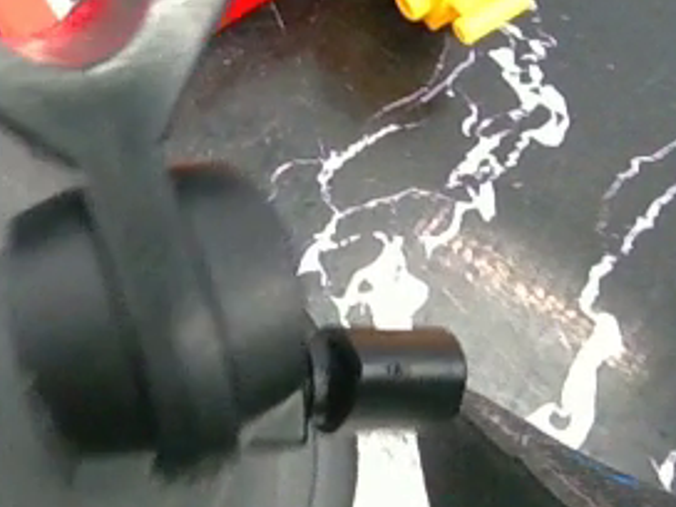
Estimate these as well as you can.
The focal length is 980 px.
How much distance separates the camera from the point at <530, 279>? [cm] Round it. around 27 cm
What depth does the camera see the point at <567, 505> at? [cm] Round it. around 10 cm
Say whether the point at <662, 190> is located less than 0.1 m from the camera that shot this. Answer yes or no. no
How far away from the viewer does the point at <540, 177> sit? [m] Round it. around 0.28 m
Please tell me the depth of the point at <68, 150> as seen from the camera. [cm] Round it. around 7 cm
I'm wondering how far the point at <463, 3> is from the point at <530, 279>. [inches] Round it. around 3 in
